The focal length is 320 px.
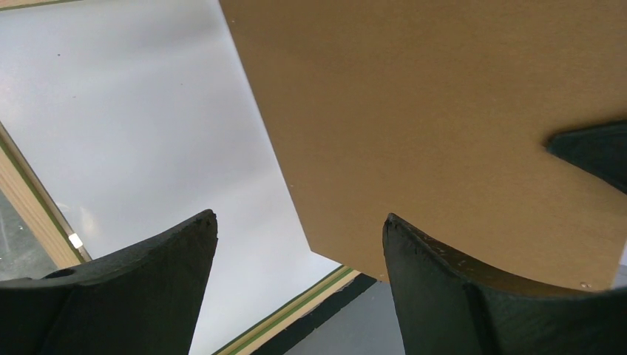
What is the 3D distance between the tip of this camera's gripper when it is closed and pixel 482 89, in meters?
0.137

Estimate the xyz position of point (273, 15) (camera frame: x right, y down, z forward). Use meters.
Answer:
(-0.032, -0.135, 0.260)

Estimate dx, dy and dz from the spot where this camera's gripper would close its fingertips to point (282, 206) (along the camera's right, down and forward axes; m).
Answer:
(-0.033, 0.018, 0.265)

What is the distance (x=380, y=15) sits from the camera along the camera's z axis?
0.207 metres

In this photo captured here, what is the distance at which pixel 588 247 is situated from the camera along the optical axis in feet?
0.661

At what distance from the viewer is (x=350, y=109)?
267mm

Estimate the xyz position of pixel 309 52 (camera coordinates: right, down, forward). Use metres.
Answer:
(-0.003, -0.104, 0.261)

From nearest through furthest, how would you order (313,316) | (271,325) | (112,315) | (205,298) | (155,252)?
(112,315) → (155,252) → (205,298) → (271,325) → (313,316)

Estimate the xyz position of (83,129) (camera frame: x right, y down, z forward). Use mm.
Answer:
(-196, -43, 270)

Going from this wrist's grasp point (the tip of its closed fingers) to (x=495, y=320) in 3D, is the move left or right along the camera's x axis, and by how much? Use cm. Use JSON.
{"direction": "right", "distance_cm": 3.9}

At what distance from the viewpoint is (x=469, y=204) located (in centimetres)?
24.4

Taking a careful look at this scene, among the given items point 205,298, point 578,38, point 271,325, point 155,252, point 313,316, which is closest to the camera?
point 155,252

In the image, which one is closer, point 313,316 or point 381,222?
point 381,222

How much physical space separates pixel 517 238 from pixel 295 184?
234mm

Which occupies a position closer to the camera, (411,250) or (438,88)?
(411,250)

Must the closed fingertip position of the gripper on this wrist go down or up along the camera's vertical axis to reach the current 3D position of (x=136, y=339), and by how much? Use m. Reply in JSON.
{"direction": "down", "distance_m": 0.023}

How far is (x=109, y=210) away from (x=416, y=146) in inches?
11.06

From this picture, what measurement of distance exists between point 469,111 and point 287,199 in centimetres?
25.9

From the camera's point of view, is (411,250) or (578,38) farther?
(578,38)

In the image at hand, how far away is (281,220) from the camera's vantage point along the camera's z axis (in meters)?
0.418

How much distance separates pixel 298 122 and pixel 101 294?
26.7 centimetres

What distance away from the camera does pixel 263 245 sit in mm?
412

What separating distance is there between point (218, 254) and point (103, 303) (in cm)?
32.3

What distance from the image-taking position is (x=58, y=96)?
25.6 cm

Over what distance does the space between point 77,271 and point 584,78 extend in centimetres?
22.2

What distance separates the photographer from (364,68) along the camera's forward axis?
0.778 feet

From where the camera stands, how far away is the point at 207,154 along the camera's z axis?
0.341 meters
